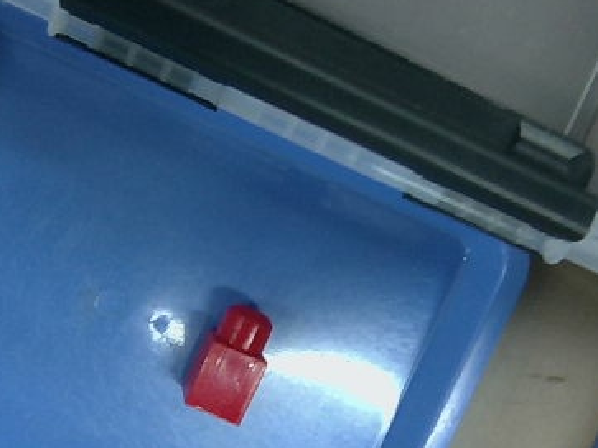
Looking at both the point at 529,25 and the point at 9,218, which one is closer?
the point at 9,218

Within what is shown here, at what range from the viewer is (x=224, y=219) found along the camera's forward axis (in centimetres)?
40.8

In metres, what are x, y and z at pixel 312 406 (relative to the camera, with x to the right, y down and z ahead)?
(0.007, 0.103, 0.428)

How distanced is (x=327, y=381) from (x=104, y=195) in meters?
0.160

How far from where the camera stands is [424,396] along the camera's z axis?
1.399 feet

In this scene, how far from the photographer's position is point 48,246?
15.46 inches

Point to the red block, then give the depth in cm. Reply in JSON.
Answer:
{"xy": [229, 364], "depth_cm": 38.5}

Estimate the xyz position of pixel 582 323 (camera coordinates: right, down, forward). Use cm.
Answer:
(16.5, 5.9, 45.2)

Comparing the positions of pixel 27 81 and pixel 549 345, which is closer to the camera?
pixel 27 81

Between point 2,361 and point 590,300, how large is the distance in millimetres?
333

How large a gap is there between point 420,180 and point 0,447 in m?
0.283

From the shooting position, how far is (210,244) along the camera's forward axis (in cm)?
40.8

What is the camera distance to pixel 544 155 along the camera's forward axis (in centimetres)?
25.5

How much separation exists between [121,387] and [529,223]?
248mm

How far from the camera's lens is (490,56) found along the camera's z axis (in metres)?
0.423

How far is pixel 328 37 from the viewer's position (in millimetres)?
242

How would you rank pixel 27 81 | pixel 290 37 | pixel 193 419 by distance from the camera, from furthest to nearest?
pixel 193 419, pixel 27 81, pixel 290 37

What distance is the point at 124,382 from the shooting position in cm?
40.7
